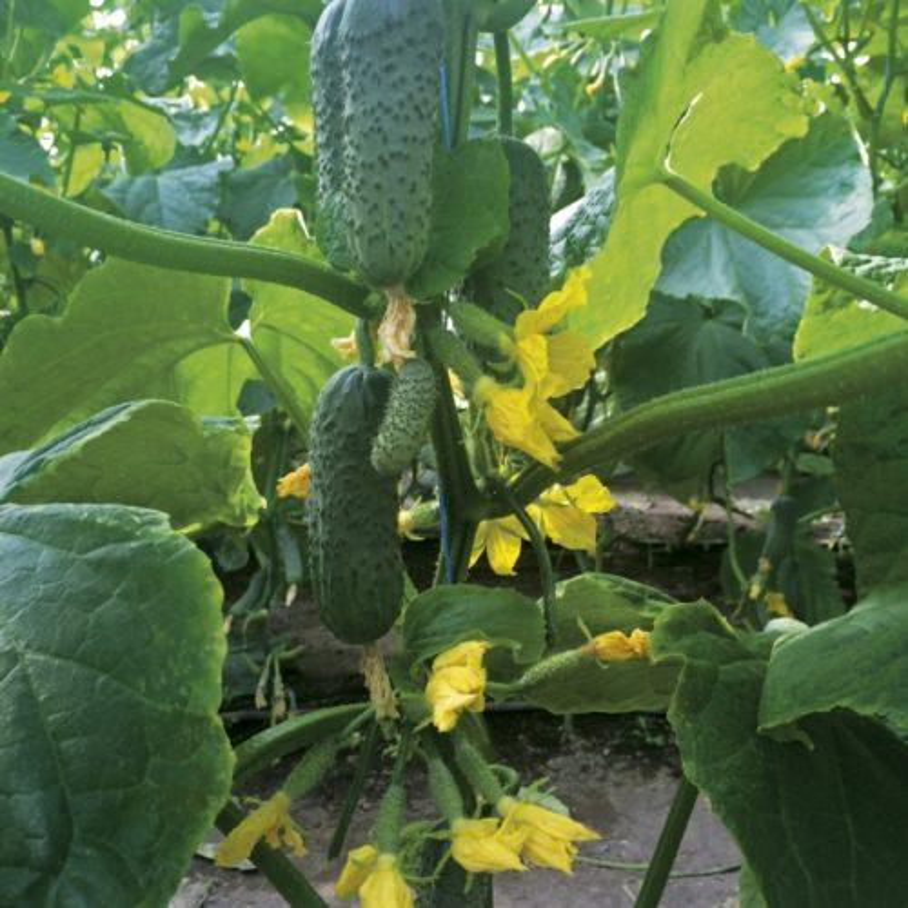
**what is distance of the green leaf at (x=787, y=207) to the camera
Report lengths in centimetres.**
The green leaf at (x=787, y=207) sits about 111.9 cm away.

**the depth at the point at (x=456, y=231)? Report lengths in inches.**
I'd say 25.5 in.

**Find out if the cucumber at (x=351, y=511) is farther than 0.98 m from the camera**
nope

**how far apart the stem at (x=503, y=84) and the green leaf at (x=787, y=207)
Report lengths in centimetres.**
I get 42.5 cm.

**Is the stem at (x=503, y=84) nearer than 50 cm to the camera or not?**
nope

